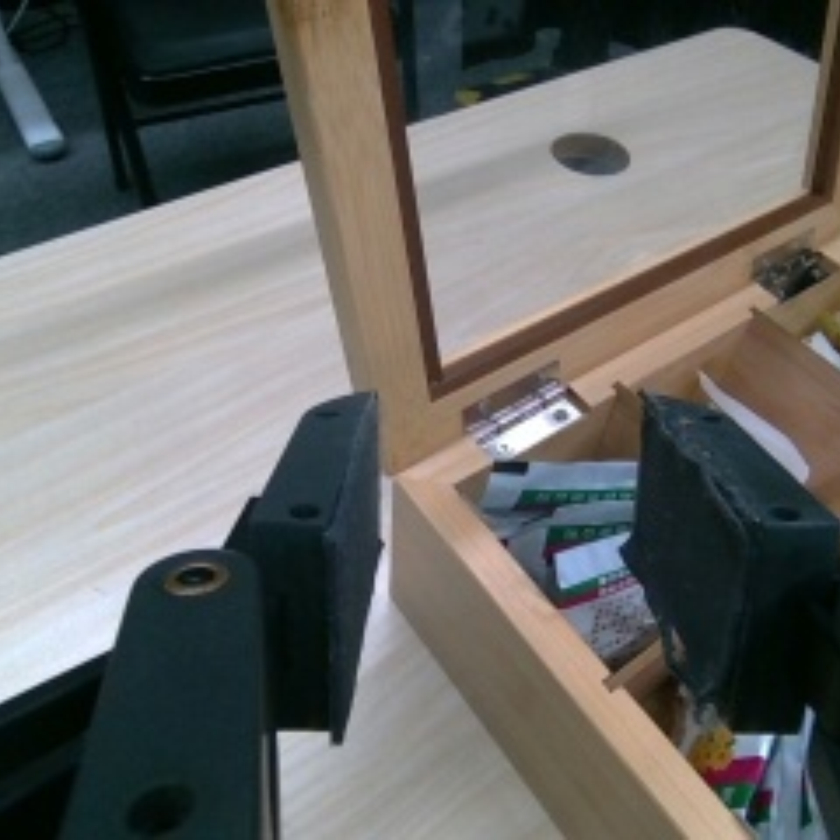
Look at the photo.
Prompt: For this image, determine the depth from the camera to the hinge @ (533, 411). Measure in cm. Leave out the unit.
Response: 23.5

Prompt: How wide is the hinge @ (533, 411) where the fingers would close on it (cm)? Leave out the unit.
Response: 1.8

